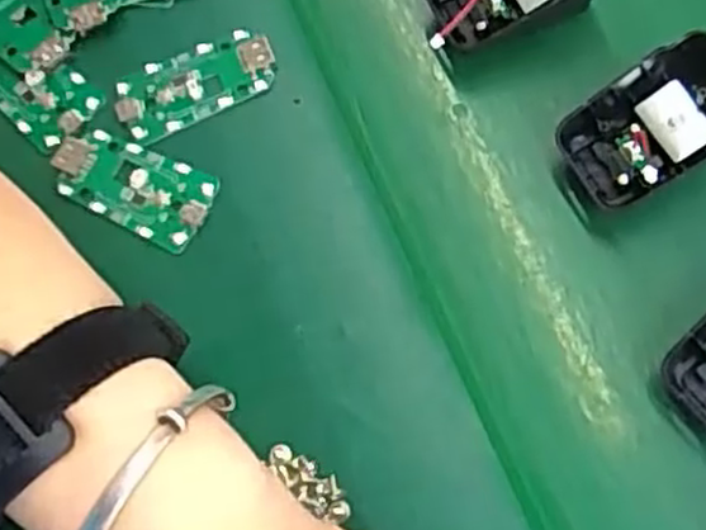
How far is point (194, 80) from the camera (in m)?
0.357
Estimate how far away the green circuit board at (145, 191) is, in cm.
34.9
